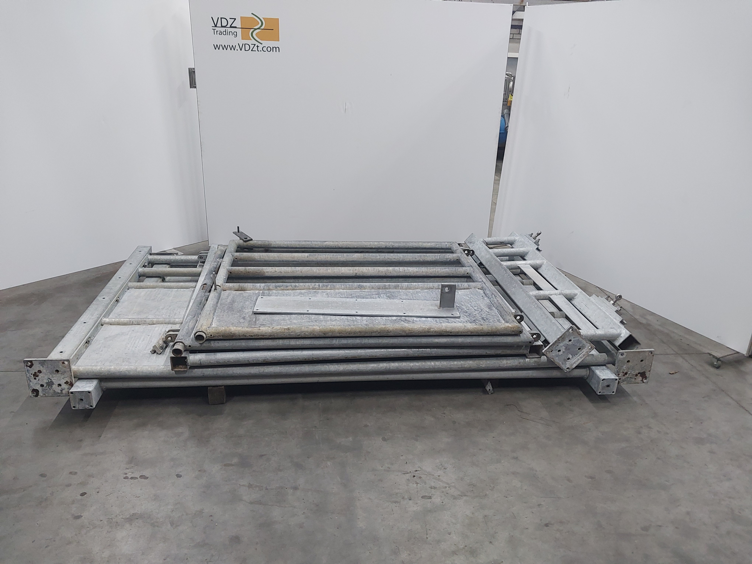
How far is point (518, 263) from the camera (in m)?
4.10
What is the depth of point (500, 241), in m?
4.41
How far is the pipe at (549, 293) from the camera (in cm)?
362.5
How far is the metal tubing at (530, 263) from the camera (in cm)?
413.0
